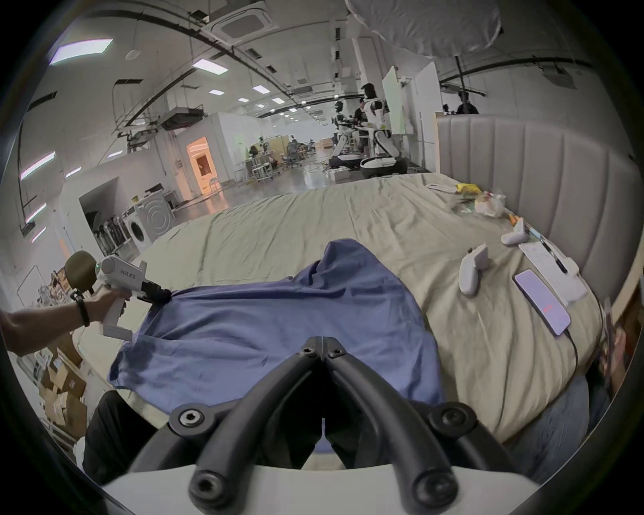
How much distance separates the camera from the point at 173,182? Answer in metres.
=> 5.430 metres
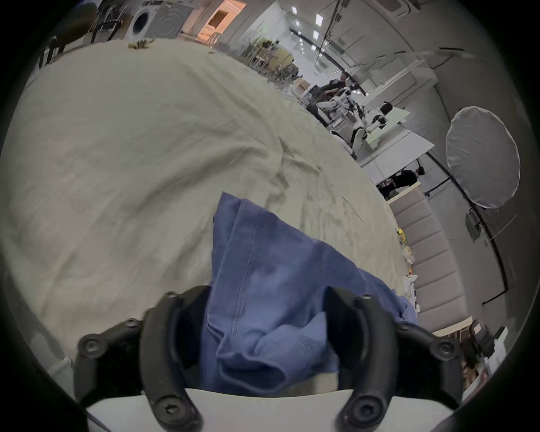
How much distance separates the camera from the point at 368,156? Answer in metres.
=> 3.261 metres
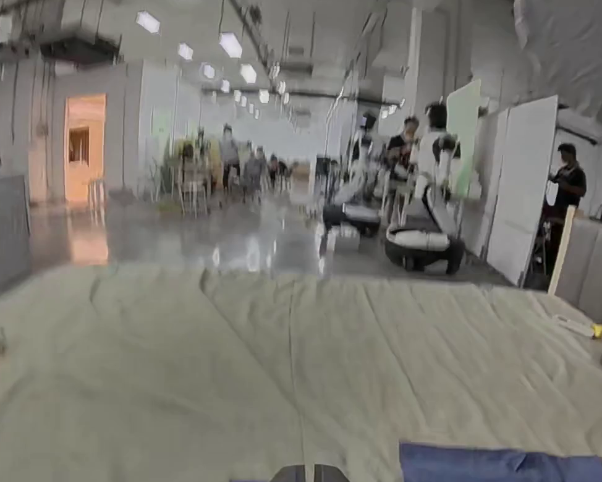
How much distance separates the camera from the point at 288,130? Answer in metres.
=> 7.304 metres
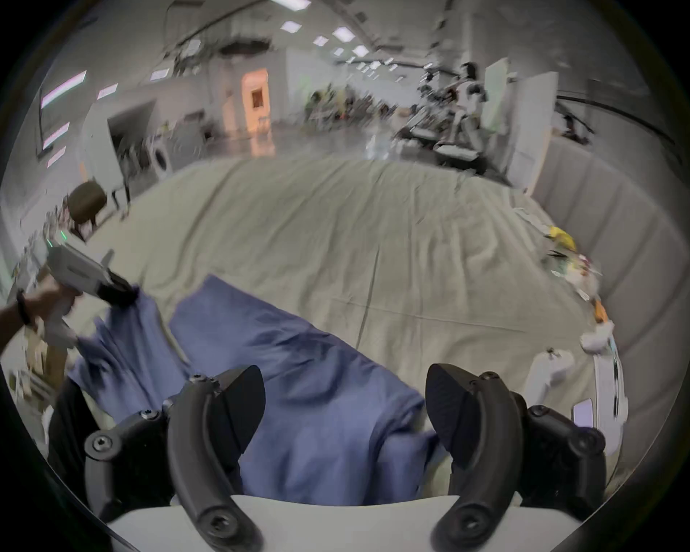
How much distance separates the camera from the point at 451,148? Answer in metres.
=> 2.013 metres
